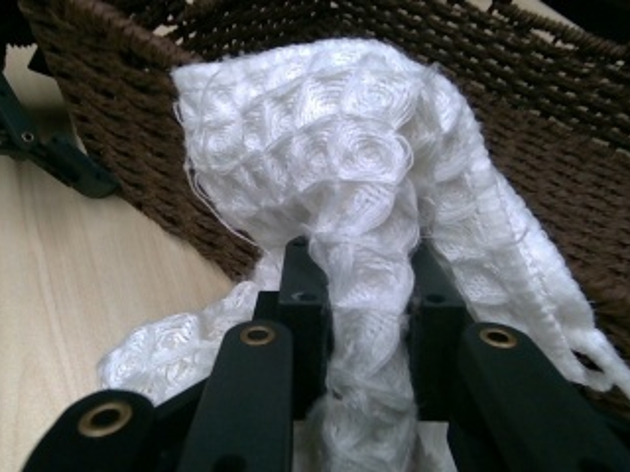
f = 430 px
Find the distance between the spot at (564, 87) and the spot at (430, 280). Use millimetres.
302 mm.
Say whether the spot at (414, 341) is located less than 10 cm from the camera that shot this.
Yes.
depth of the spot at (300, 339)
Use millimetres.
75 mm.
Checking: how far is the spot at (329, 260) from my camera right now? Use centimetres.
8.3 cm.
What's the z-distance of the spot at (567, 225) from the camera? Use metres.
0.266 m.
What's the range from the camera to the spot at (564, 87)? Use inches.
12.2 in.
